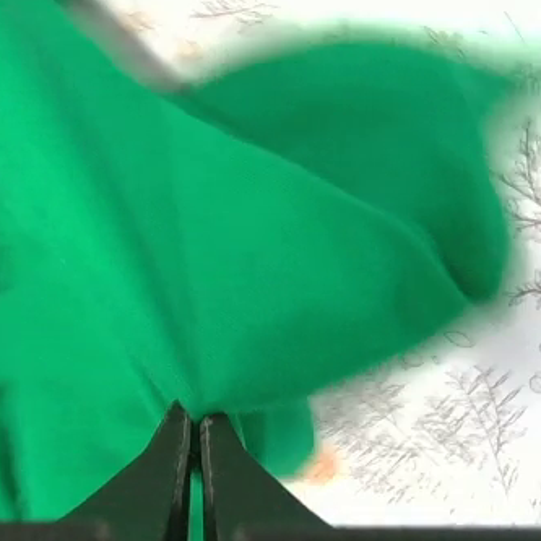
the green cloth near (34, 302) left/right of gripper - Left
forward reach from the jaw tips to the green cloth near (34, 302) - 132 mm
